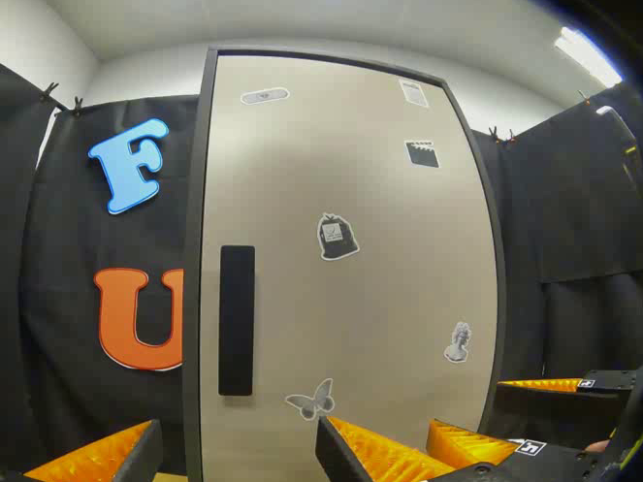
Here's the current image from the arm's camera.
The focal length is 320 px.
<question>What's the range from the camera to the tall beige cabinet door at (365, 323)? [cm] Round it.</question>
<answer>The depth is 30 centimetres.</answer>
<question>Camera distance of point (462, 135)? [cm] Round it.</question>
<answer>It's 41 centimetres away.</answer>
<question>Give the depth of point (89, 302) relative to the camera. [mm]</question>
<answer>Maybe 595 millimetres.</answer>
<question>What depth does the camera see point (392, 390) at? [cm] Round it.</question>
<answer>Point (392, 390) sits about 29 centimetres away.</answer>
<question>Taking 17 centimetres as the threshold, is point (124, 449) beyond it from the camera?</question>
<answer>no</answer>
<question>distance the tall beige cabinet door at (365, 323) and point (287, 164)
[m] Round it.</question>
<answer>Around 0.20 metres, point to point.</answer>
